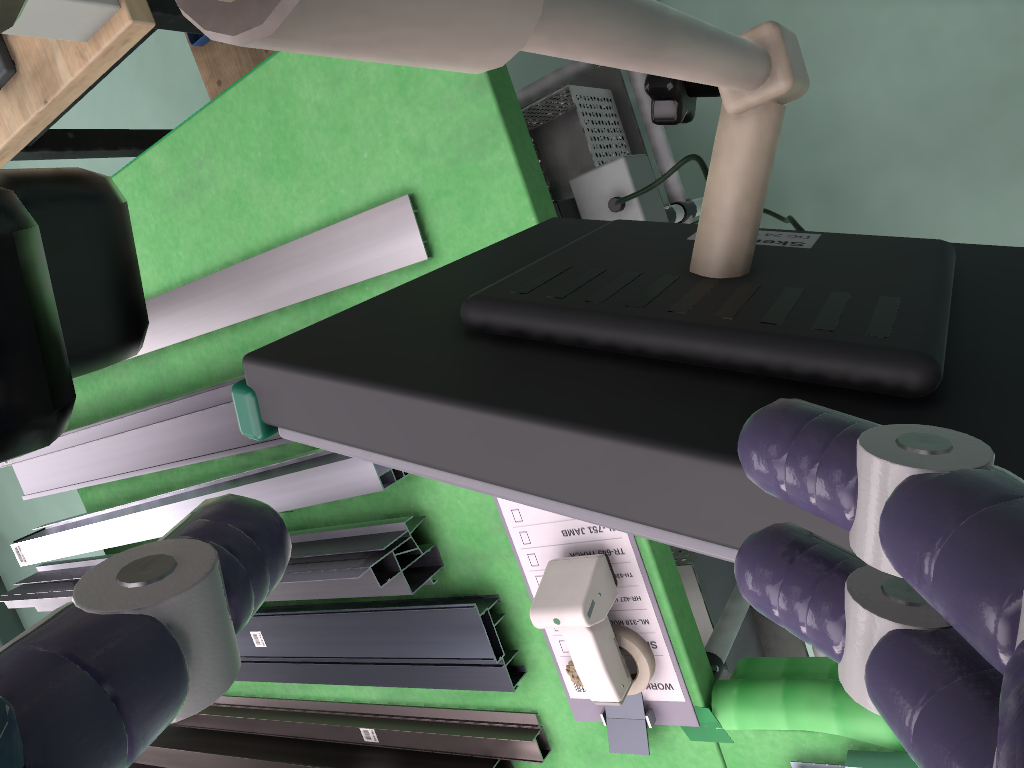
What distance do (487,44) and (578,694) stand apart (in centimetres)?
87.4

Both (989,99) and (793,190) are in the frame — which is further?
(793,190)

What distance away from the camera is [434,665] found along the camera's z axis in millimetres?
937

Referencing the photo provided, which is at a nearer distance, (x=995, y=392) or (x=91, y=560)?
(x=995, y=392)

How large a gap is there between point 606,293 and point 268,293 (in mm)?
730

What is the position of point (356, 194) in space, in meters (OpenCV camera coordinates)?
(-0.176, -0.215, 0.834)

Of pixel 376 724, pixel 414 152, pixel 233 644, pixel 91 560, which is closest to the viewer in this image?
pixel 233 644

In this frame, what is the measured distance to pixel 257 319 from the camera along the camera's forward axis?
977mm

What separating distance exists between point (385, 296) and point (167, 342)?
0.831 meters

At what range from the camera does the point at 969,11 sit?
1.183 m

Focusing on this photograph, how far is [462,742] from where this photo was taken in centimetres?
97.7

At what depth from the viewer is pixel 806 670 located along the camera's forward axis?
79.5 cm

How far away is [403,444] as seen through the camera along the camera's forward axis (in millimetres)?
273

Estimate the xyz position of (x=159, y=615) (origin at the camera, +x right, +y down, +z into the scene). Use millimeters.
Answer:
(-45, 30, 94)

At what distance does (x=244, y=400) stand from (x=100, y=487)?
1194 millimetres

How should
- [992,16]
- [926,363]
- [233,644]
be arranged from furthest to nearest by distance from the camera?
[992,16]
[926,363]
[233,644]

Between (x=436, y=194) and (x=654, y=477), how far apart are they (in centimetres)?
61.5

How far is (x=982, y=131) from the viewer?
47.98 inches

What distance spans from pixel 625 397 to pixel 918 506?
16.0cm

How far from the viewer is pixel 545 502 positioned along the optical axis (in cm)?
25.2

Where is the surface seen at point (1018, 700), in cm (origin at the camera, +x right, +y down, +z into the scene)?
(4.1, 2.6, 6.0)

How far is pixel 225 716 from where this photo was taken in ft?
4.134

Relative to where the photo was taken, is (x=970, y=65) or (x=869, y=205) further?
(x=869, y=205)
